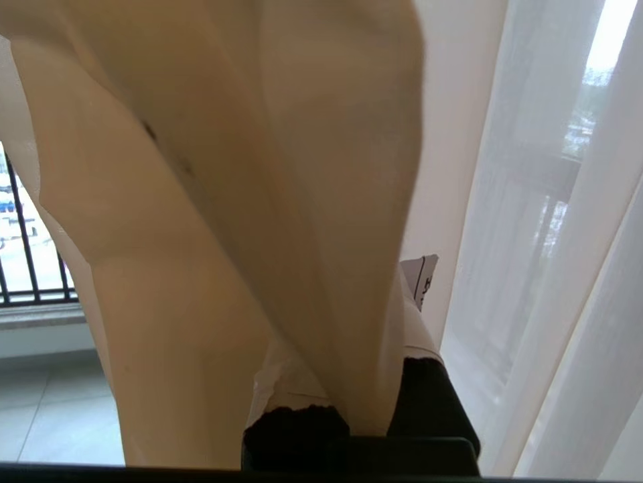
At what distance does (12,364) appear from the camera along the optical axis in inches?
73.33

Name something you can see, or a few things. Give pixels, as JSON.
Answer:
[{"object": "fabric", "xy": [250, 202]}]

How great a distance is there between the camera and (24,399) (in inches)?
68.00

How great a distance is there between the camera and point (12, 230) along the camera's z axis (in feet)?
5.700

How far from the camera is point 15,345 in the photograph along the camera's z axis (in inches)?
72.19

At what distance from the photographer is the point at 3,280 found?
1807mm

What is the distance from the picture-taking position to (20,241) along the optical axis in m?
1.765

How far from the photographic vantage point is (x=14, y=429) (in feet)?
5.220
